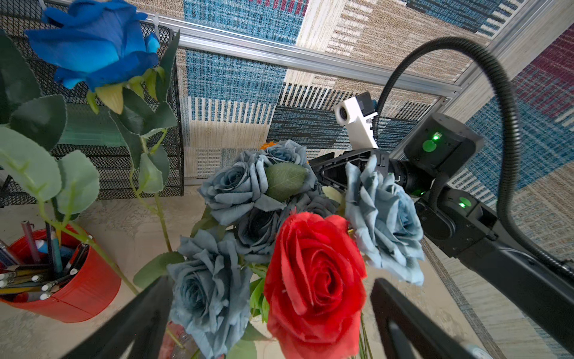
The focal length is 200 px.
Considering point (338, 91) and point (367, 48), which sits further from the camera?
point (338, 91)

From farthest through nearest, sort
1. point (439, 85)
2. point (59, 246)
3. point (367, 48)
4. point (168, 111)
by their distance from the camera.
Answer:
1. point (439, 85)
2. point (367, 48)
3. point (59, 246)
4. point (168, 111)

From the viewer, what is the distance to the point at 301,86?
50.4cm

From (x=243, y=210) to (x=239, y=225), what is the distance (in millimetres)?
13

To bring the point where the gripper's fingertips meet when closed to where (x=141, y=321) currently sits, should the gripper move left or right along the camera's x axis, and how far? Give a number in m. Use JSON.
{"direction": "left", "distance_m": 0.046}

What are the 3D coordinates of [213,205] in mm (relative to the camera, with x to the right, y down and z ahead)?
(-61, 27, 188)

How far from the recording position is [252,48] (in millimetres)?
388

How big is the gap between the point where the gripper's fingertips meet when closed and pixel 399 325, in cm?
5.1

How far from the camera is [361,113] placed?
278 millimetres

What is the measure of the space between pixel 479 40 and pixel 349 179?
0.690m

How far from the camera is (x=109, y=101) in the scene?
0.434 feet

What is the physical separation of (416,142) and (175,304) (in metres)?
0.322

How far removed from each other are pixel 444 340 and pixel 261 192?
14.4 centimetres

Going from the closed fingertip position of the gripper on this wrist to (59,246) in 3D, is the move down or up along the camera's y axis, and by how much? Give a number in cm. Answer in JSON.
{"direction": "down", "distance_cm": 5.2}

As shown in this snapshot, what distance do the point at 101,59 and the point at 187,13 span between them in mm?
286

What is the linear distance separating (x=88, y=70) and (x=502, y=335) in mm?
973

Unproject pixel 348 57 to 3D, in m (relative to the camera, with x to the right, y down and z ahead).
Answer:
(0.169, -0.260, 0.477)

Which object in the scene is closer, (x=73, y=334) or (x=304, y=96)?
(x=73, y=334)

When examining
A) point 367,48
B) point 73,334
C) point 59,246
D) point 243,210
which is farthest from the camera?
point 367,48

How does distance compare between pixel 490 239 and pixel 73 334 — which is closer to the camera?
pixel 490 239

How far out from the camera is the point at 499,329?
1.824ft

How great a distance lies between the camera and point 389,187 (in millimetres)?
170

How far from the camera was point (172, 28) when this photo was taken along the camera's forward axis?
12.72 inches

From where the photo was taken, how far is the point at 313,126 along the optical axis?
614 mm

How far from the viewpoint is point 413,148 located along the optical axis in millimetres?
284

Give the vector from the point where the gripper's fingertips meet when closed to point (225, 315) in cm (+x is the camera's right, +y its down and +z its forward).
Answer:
(-4.1, 5.3, 6.2)

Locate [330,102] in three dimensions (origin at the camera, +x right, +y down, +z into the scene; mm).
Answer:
(148, -190, 565)
